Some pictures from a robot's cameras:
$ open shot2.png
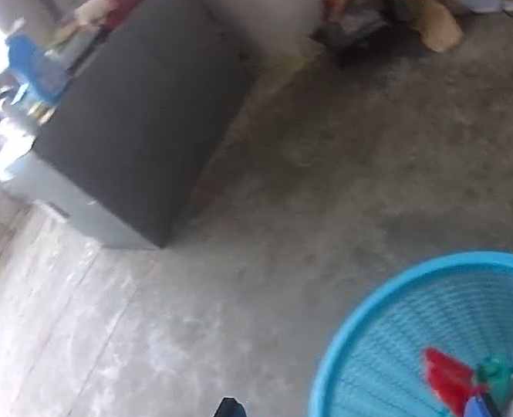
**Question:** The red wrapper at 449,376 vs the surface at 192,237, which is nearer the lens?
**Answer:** the red wrapper at 449,376

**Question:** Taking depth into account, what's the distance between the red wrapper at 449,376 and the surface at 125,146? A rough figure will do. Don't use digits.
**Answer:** thirty-three inches

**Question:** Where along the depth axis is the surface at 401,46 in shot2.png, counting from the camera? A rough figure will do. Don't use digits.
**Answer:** thirty-nine inches

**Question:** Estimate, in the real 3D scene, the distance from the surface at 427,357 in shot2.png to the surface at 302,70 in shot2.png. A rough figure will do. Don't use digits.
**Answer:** thirty-five inches

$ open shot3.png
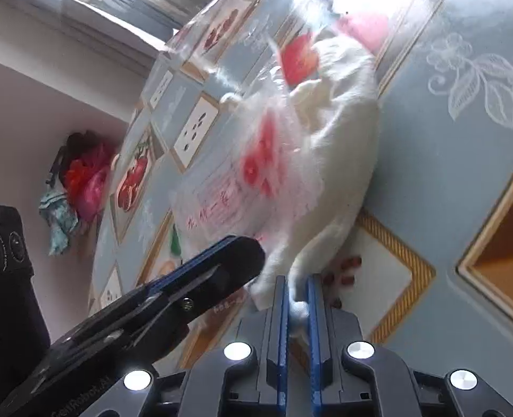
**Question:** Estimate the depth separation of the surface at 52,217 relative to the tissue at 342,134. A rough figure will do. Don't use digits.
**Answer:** thirty-eight inches

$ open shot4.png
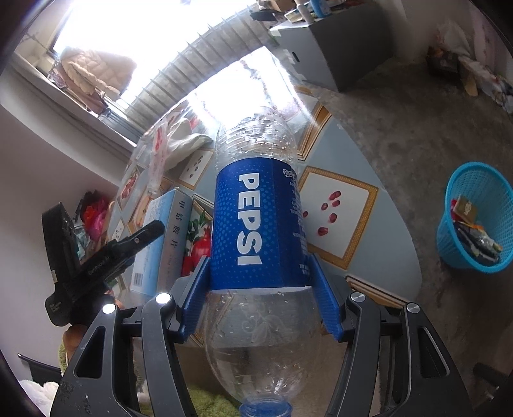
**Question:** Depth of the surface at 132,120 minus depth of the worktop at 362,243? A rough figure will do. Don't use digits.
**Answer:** seventy inches

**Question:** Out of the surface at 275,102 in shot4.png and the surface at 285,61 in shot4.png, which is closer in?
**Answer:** the surface at 275,102 in shot4.png

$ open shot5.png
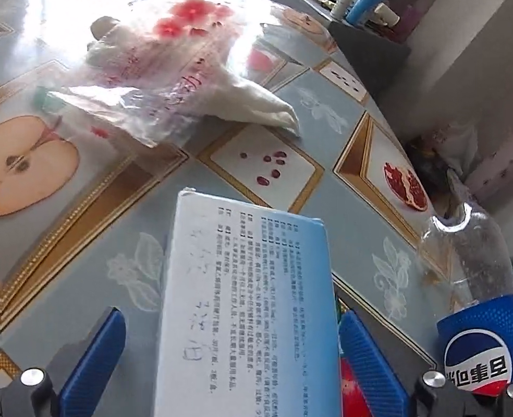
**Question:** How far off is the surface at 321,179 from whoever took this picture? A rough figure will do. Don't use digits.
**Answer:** nine inches

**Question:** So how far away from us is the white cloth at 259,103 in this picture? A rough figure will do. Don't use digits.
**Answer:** eight inches

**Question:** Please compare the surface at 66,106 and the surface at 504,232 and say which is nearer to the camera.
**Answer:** the surface at 66,106

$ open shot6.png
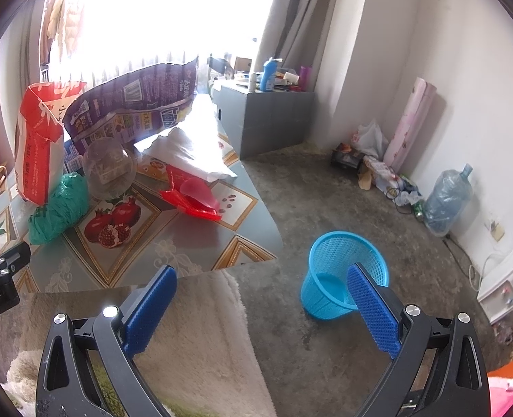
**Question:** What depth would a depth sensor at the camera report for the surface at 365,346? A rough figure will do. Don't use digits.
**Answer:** twenty inches

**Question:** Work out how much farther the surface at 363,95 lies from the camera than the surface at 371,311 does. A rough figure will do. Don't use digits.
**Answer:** forty-two inches

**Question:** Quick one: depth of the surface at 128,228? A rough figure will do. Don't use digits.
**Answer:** eight inches

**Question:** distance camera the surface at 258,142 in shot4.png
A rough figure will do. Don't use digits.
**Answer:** five inches

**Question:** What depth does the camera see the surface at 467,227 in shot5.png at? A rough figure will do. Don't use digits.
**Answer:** seven inches

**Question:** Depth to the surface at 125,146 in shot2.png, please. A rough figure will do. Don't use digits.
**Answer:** forty inches

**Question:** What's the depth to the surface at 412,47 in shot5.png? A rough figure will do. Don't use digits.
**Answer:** forty-six inches

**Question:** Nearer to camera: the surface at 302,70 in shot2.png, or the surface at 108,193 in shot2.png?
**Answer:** the surface at 108,193 in shot2.png

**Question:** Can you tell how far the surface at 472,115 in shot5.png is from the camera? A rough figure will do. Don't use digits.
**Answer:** fifty inches

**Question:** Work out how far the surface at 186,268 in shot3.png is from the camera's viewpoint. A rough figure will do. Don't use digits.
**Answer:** five inches

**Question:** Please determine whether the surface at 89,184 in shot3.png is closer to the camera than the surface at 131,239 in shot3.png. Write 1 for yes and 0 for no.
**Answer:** 0

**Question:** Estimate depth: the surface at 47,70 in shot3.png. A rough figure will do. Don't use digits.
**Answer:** thirty-seven inches

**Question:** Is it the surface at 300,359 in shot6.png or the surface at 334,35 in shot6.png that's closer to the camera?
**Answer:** the surface at 300,359 in shot6.png

